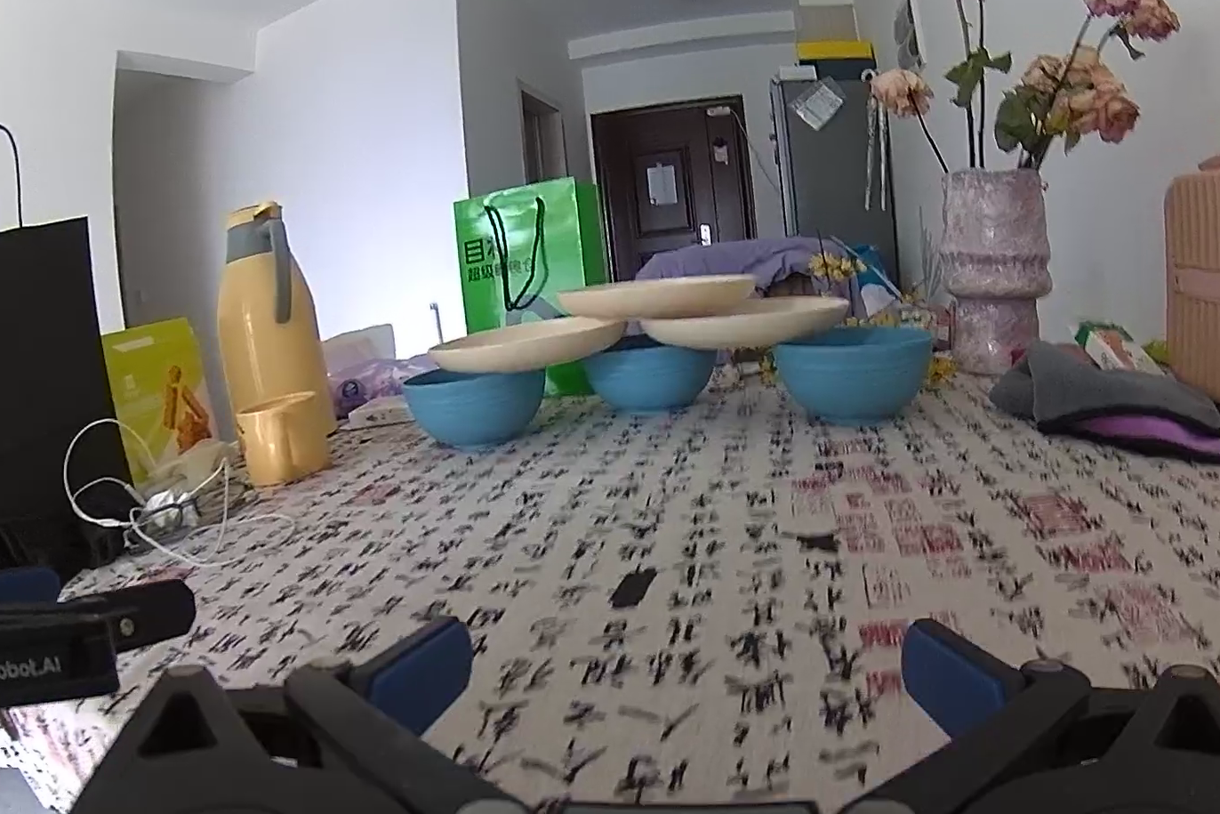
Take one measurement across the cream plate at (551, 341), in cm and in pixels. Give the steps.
Physical size: about 16.7 cm
Opposite edges: (438, 364), (624, 327)
Size in the image = sqrt((624 - 438)^2 + (364 - 327)^2) = 190 px
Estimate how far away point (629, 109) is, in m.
4.522
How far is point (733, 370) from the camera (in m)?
0.836
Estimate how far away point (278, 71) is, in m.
2.578
